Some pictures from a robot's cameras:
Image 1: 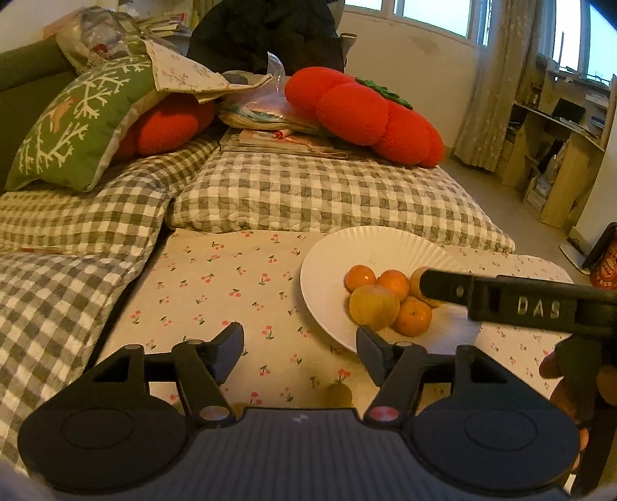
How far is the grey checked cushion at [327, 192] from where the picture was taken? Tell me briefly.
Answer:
415 millimeters, roughly.
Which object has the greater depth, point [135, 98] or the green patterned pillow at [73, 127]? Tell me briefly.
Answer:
The more distant is point [135, 98].
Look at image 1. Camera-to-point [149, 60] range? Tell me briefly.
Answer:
It's 385 millimeters away.
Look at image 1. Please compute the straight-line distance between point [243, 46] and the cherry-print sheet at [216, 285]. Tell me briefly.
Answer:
I'd say 1033 millimeters.
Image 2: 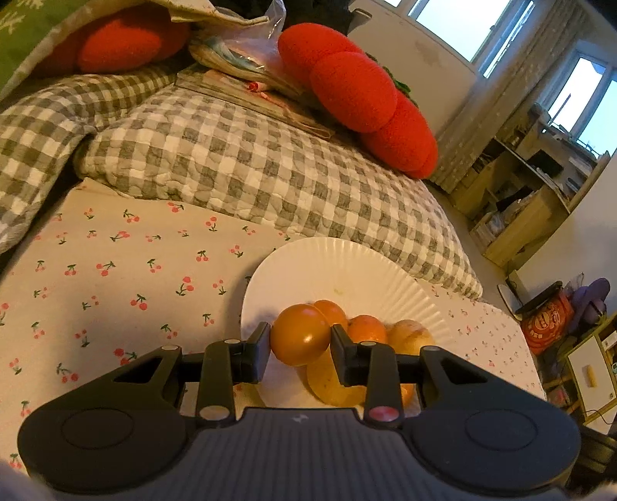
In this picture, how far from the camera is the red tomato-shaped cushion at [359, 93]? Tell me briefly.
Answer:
About 325 millimeters from the camera.
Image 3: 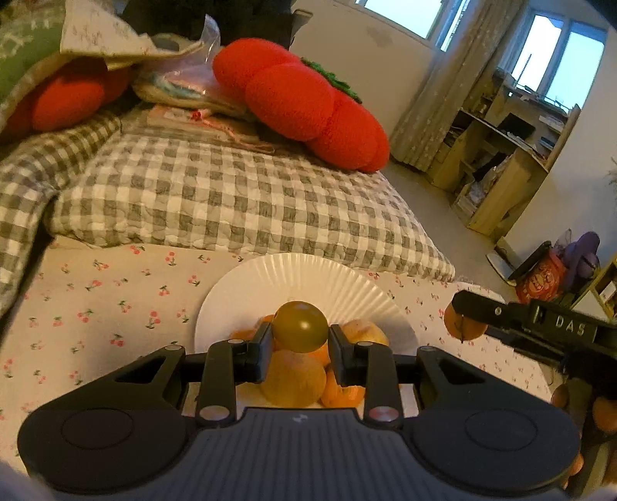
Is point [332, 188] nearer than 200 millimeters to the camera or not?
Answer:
nope
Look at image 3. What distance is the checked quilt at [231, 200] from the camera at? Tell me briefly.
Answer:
That's 313 millimeters.
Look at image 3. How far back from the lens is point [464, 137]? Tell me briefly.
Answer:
Roughly 1842 millimeters from the viewpoint.
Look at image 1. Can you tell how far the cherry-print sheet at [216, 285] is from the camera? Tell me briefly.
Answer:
It's 335 millimeters away.
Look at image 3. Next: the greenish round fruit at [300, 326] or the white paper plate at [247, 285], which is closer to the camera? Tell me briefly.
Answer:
The greenish round fruit.
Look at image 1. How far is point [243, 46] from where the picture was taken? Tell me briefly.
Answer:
870 millimeters, roughly.
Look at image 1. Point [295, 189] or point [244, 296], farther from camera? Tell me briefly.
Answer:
Point [295, 189], I'd say.
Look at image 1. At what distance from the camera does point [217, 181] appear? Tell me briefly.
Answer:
About 404 millimeters from the camera.
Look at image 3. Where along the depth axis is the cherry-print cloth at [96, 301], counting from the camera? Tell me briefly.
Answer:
Maybe 226 millimeters.
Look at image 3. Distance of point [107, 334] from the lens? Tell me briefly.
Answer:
That's 211 millimeters.
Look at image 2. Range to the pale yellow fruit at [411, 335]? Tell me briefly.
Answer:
Somewhere near 211 millimeters.
